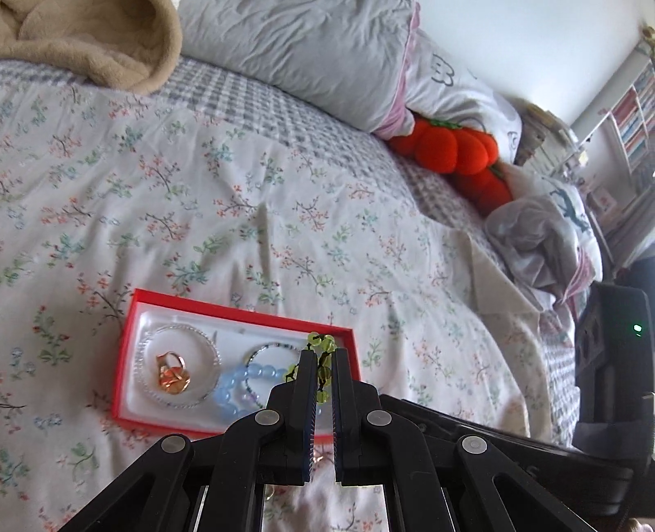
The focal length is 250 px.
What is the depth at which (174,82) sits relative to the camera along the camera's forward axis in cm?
37.8

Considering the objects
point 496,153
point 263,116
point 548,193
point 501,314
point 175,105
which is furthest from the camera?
point 496,153

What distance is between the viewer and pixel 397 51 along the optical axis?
55.0 centimetres

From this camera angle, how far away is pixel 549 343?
0.500 m

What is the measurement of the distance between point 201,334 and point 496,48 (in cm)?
134.4

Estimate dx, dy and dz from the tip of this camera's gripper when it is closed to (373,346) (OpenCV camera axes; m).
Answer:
(0.052, 0.048, 0.206)

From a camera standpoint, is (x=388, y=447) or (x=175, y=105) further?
(x=175, y=105)

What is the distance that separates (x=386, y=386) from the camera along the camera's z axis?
12.08 inches

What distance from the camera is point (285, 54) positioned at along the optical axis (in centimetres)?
51.6

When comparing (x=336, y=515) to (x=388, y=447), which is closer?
(x=388, y=447)

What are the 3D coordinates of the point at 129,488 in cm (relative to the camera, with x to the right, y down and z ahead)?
(-4.6, 4.9, 4.4)

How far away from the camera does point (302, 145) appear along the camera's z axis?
0.464 m

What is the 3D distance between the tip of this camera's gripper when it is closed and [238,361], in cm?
10.9

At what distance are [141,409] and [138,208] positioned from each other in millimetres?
225

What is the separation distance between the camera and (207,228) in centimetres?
32.4

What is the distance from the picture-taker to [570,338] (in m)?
0.526

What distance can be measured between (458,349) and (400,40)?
2.297 feet

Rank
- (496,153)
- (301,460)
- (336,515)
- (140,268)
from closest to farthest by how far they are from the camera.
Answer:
(301,460), (336,515), (140,268), (496,153)

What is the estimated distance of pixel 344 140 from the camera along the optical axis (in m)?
0.606

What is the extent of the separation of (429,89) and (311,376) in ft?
2.887

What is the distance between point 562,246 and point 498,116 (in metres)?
0.526

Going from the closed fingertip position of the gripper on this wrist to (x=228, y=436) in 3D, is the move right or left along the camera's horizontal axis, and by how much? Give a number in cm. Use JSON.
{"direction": "left", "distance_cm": 2.6}

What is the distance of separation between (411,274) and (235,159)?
13.38 inches

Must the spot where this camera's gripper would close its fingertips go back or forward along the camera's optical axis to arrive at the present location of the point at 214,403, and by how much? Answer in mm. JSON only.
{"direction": "forward", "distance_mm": 52}

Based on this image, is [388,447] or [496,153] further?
[496,153]

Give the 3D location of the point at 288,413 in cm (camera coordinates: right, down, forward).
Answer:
(-1.2, 4.0, 8.0)

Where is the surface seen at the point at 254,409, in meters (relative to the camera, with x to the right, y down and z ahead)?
(-0.053, 0.096, 0.194)
